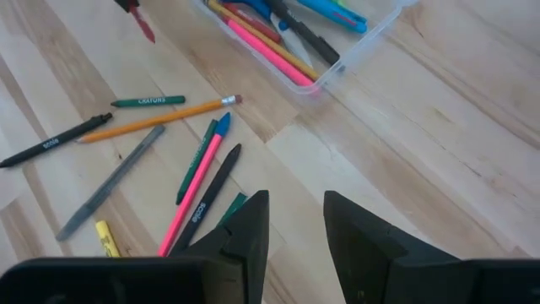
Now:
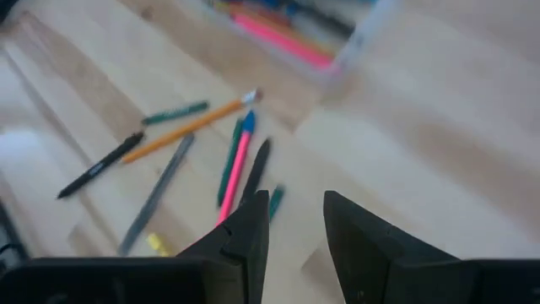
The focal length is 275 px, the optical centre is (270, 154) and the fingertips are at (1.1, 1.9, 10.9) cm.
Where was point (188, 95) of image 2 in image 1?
[166, 87]
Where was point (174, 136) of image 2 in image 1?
[144, 124]
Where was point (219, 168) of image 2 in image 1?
[186, 164]
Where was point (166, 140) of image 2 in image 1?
[135, 127]
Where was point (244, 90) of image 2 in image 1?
[225, 93]
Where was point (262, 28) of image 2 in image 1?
[253, 37]
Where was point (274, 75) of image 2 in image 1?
[256, 84]
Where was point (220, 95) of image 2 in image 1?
[200, 92]
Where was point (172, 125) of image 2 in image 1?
[144, 113]
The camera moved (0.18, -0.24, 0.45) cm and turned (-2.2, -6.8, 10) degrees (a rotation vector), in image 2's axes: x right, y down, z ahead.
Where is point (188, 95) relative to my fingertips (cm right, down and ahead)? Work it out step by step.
Same point in image 1: (166, 87)
Lens distortion: small
Without the rotation = (166, 87) rotated by (2.2, 6.8, -10) degrees = (191, 94)
Shift in x = 191 − 188 = 3 px, too small to triangulate
Depth ≈ 30.5 cm
Right of the camera = (x − centre x) × depth / focal length = (188 − 270) × 30.5 / 275 = -9.1 cm
Down from the camera = (y − centre y) × depth / focal length = (95 − 154) × 30.5 / 275 = -6.5 cm
Offset = (right, down, depth) − fingertips = (-9.1, -6.5, 30.5) − (1.1, 1.9, 10.9) = (-10.2, -8.4, 19.6) cm
Between the fingers? no
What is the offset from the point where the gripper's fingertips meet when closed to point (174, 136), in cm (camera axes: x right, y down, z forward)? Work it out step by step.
Same point in image 1: (144, 124)
Lens distortion: small
Without the rotation = (144, 124) rotated by (2.2, 6.8, -10) degrees = (177, 134)
Shift in x = 177 − 174 = 3 px, too small to triangulate
Depth ≈ 29.7 cm
Right of the camera = (x − centre x) × depth / focal length = (174 − 270) × 29.7 / 275 = -10.4 cm
Down from the camera = (y − centre y) × depth / focal length = (136 − 154) × 29.7 / 275 = -1.9 cm
Offset = (right, down, depth) − fingertips = (-10.4, -1.9, 29.7) − (1.1, 1.9, 10.9) = (-11.5, -3.8, 18.8) cm
Between the fingers? no
